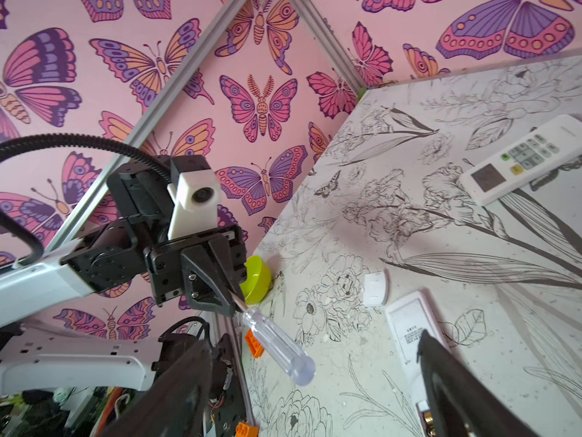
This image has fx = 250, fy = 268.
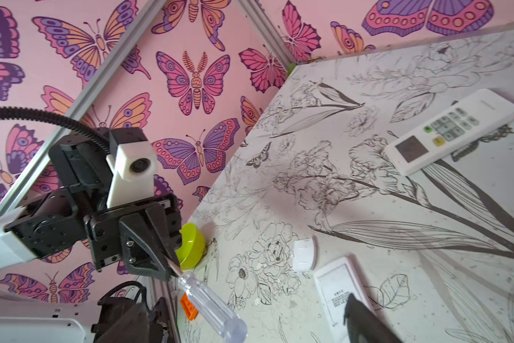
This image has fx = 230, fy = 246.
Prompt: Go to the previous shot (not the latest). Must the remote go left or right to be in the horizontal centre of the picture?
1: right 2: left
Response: 2

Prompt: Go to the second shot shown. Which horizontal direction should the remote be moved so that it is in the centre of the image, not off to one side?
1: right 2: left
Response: 2

